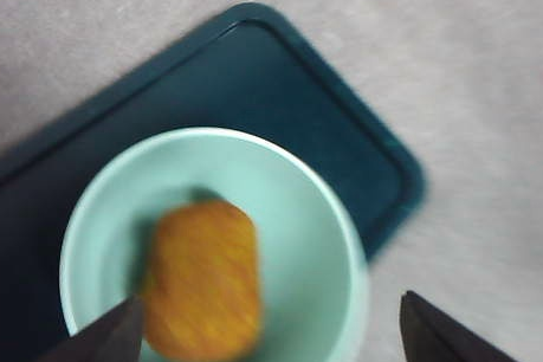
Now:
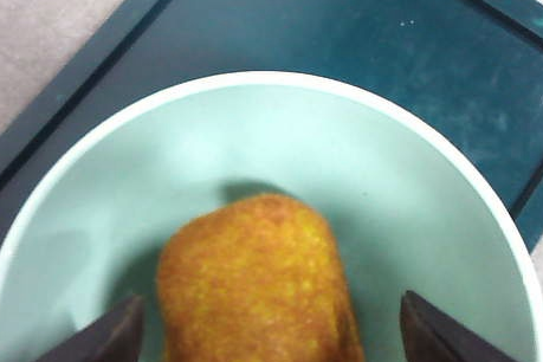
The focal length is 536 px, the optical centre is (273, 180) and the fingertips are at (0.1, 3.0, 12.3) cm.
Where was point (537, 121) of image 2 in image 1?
[378, 198]
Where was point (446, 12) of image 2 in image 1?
[339, 123]
